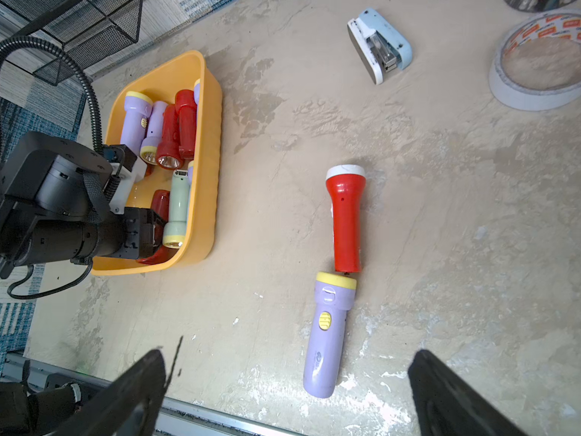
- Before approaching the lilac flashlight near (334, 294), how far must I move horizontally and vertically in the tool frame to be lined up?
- 4.7 centimeters right and 9.7 centimeters down
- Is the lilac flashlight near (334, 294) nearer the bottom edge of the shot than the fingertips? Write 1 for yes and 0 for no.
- 0
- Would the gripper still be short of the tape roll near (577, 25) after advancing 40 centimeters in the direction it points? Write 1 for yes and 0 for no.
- 0
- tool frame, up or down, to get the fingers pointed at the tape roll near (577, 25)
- up
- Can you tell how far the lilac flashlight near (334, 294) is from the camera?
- 27.2 centimeters
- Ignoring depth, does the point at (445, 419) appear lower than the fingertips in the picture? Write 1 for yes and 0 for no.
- 1
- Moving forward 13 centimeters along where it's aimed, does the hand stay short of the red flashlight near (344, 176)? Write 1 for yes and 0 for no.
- 1
